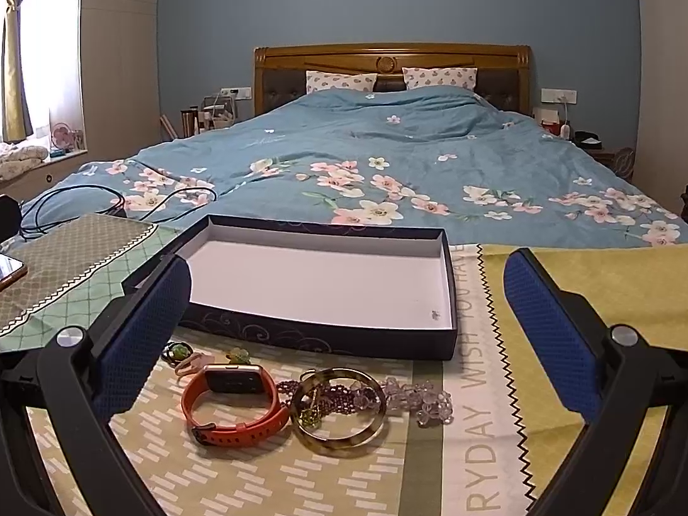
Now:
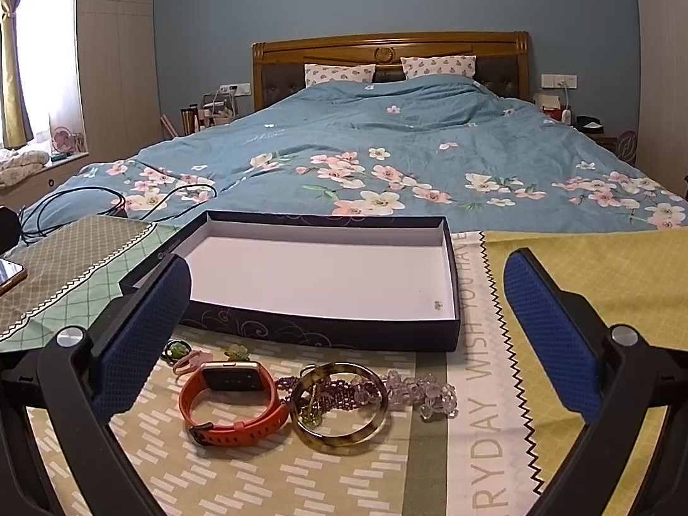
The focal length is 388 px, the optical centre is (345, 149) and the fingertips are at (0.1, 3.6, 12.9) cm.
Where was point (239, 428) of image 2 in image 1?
[241, 429]
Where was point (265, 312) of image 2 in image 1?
[266, 317]
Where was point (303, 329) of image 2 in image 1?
[303, 334]
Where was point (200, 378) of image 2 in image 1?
[202, 380]
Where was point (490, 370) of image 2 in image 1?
[485, 379]
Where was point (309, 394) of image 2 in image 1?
[309, 398]
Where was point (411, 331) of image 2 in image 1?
[409, 340]
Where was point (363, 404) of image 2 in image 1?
[362, 409]
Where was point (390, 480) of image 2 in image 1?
[387, 482]
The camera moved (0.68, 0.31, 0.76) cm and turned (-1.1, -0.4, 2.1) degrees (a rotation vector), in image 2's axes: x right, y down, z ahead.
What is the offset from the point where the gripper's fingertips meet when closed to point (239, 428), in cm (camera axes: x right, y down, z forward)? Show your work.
Same point in image 1: (241, 429)
Lens distortion: too large to triangulate
Estimated depth ~ 17.6 cm
Right of the camera ~ -6.1 cm
Down from the camera ~ 16.2 cm
From the fingertips = (right, down, depth) - fingertips = (-6.1, 16.2, 17.6) - (0.1, 3.6, 12.9) = (-6.2, 12.6, 4.7) cm
Would the fingertips close on that exact spot? no
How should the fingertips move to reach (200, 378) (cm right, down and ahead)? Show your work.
Same point in image 1: (202, 380)
Lens distortion: too large to triangulate
Estimated depth ~ 21.8 cm
Right of the camera ~ -9.9 cm
Down from the camera ~ 15.7 cm
From the fingertips = (right, down, depth) - fingertips = (-9.9, 15.7, 21.8) - (0.1, 3.6, 12.9) = (-10.0, 12.1, 8.9) cm
Would the fingertips close on that exact spot? no
